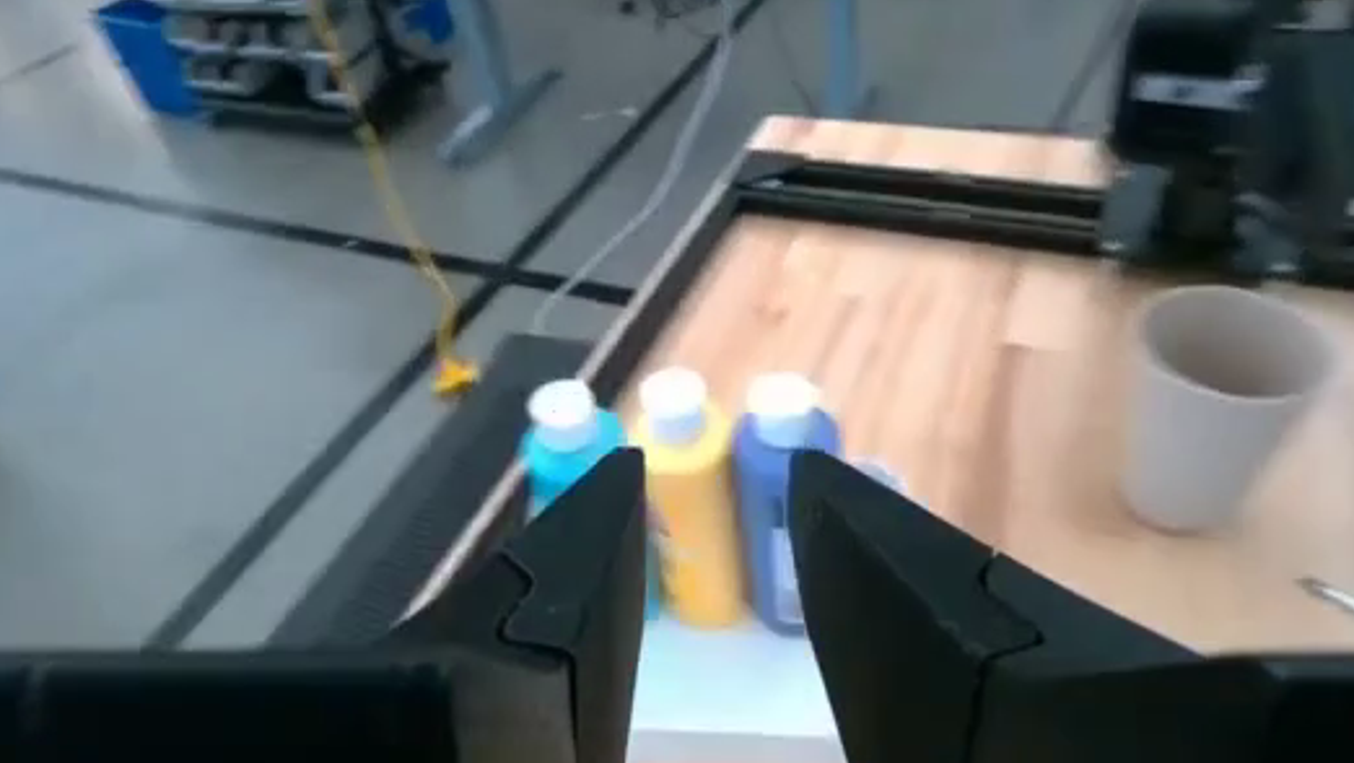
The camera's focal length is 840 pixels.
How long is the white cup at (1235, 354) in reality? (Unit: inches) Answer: around 5.0 inches
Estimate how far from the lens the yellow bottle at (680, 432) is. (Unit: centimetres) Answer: Roughly 37.6 centimetres.
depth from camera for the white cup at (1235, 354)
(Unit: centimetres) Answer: 43.7 centimetres from the camera.
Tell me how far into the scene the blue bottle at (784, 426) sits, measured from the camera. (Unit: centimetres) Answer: Somewhere near 35.9 centimetres.
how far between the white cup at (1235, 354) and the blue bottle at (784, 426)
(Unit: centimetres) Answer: Looks like 26.4 centimetres.
